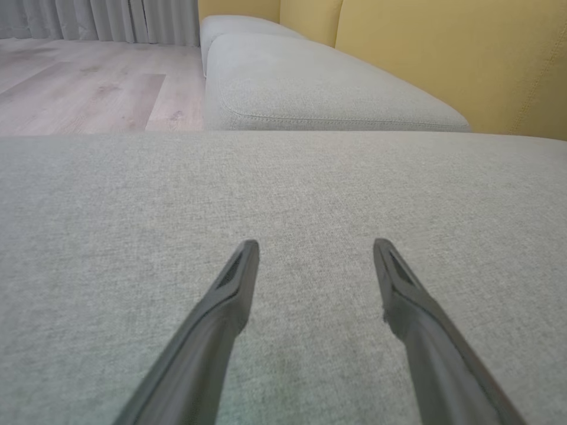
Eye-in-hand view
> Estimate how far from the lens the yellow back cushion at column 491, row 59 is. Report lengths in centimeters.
60.6
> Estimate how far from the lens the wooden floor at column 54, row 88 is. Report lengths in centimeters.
159.9
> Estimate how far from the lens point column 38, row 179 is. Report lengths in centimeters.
20.0
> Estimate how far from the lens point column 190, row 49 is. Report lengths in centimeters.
289.2
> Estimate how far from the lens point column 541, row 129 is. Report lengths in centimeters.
57.5
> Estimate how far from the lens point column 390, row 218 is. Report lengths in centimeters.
17.6
